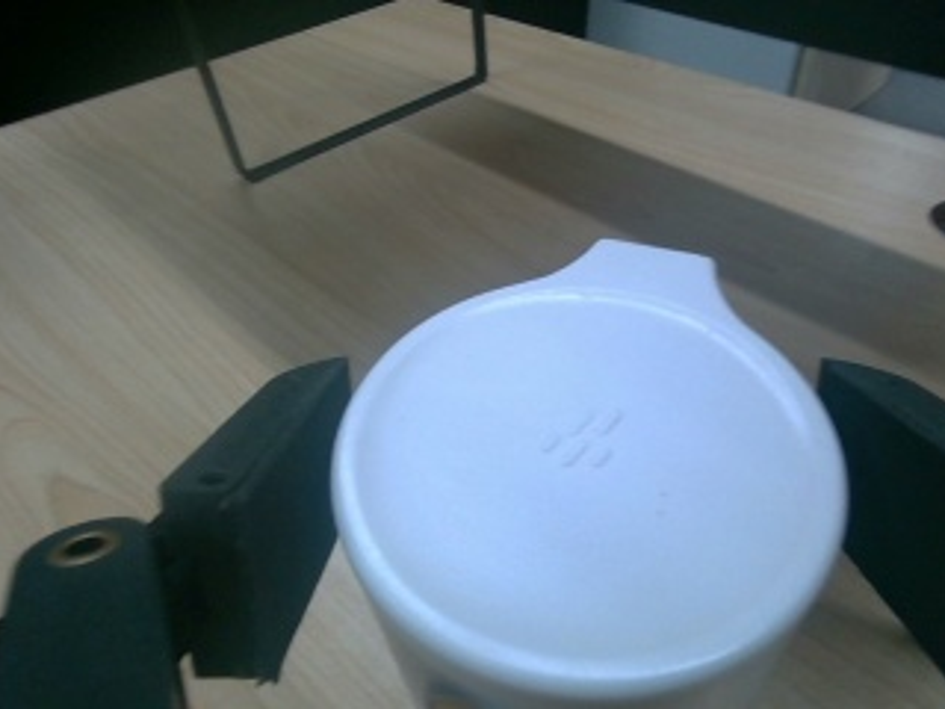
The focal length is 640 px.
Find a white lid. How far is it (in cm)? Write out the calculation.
Location: (586, 474)
Edges: (372, 605), (823, 406)
Apparent size = √((823 − 372)² + (605 − 406)²) = 493 px
Physical size ≈ 5.8 cm
Depth = focal length × physical size ÷ apparent size = 640 × 5.8 ÷ 493 = 7.5 cm
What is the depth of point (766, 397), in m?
0.08
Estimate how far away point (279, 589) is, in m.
0.07
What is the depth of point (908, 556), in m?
0.08
